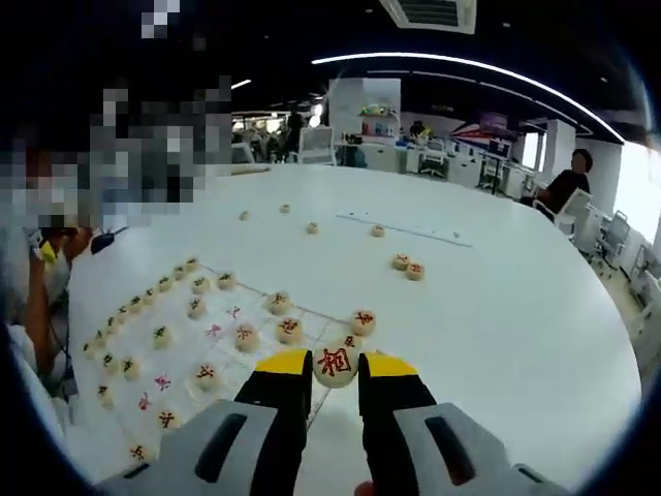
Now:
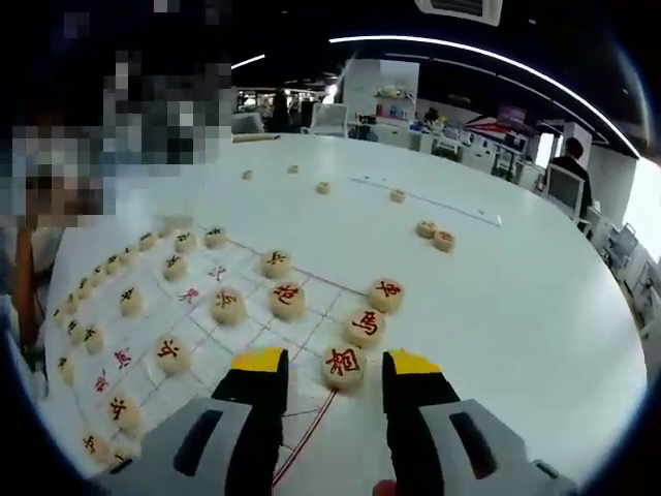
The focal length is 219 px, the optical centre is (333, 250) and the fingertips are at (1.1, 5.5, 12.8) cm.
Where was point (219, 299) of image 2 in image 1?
[239, 333]
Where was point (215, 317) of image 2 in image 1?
[237, 346]
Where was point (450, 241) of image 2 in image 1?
[420, 272]
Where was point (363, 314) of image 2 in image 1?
[345, 338]
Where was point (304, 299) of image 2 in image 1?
[302, 328]
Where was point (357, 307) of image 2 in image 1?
[341, 333]
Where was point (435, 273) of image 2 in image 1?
[407, 300]
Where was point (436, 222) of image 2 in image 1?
[409, 256]
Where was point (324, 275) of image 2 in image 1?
[316, 309]
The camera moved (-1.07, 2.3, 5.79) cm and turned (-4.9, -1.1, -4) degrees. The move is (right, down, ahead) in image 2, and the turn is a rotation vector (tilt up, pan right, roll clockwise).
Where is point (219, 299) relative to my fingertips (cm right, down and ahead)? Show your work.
Match in image 1: (239, 333)
Lens distortion: too large to triangulate
Depth by eye ≈ 14.3 cm
Right of the camera ≈ -8.5 cm
Down from the camera ≈ 3.6 cm
From the fingertips = (right, down, depth) - fingertips = (-8.5, 3.6, 14.3) - (1.1, 5.5, 12.8) = (-9.6, -1.9, 1.5) cm
Is that point where the fingertips would close? no
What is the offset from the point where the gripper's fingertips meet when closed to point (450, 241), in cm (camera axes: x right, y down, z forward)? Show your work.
Match in image 1: (420, 272)
Lens distortion: too large to triangulate
Depth by eye ≈ 22.5 cm
Right of the camera ≈ 13.4 cm
Down from the camera ≈ -1.1 cm
From the fingertips = (right, down, depth) - fingertips = (13.4, -1.1, 22.5) - (1.1, 5.5, 12.8) = (12.3, -6.6, 9.7) cm
Is that point where the fingertips would close? no
